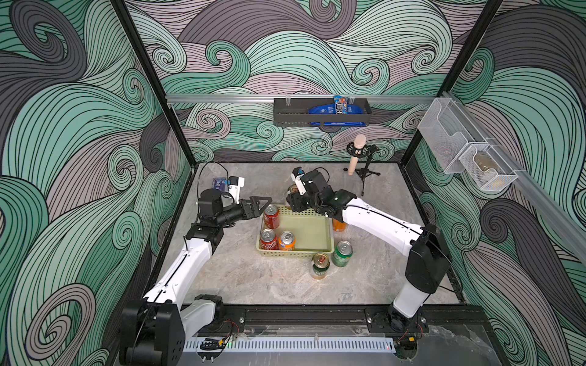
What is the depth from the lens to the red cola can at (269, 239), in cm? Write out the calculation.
Opposite edges: (269, 228), (269, 250)
Actual span ≈ 8.2 cm
Span in pixels = 250 − 228 = 22 px
Focal length ≈ 220 px
Depth = focal length × actual span ÷ span in pixels = 220 × 8.2 ÷ 22 = 82.0 cm
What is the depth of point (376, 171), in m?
1.20
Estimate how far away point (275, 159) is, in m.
1.26
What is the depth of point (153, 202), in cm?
92.6
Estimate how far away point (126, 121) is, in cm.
77.2
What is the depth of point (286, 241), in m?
0.82
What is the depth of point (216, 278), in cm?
84.3
